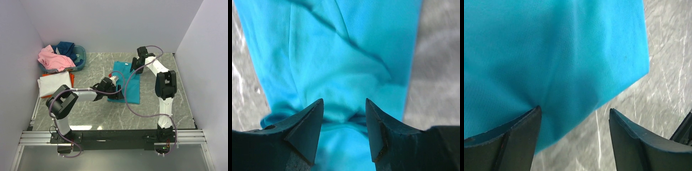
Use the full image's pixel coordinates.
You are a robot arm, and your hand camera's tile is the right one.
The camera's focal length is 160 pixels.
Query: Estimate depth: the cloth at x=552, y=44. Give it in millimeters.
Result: 142 mm.
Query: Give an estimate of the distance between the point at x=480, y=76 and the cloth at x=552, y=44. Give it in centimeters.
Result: 6.1 cm.
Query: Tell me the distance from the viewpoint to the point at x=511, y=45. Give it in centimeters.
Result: 12.8 cm.
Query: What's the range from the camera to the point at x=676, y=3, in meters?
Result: 0.277 m.
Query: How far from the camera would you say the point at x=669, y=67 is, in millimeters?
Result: 292 mm.
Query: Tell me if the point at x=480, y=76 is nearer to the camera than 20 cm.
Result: Yes.
